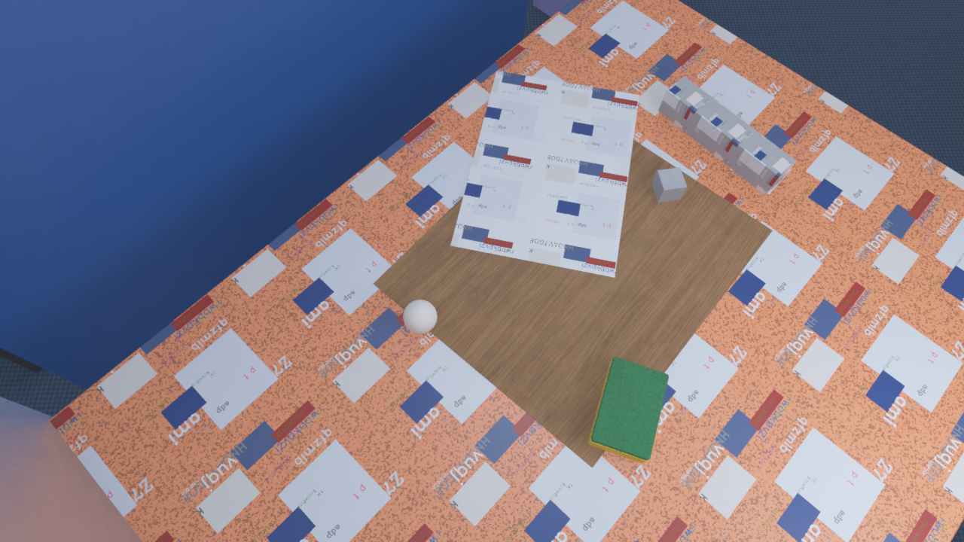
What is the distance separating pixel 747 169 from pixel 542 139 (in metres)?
0.275

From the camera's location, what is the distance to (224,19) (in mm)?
775

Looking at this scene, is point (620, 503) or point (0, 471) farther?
point (620, 503)

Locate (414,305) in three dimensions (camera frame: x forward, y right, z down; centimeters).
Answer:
(73.7, -7.8, 3.9)

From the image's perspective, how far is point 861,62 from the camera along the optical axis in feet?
6.953

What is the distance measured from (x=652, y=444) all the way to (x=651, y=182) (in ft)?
1.161

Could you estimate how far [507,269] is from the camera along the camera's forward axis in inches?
31.53

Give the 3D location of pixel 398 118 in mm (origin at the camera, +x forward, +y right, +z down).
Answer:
(1206, -157, -287)

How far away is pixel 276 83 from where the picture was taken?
35.83 inches

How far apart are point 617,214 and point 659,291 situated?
11.7 centimetres

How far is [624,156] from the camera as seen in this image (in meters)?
0.876

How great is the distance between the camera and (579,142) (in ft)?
2.906

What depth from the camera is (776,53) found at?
2133 mm

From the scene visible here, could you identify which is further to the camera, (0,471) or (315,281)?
(315,281)

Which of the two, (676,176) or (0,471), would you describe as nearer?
(0,471)

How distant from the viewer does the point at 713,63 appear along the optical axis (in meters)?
0.953

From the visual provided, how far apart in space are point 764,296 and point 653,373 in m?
0.193

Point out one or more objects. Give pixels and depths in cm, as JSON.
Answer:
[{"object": "box", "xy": [725, 135], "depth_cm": 84.1}, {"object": "ball", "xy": [419, 316], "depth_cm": 73.1}]
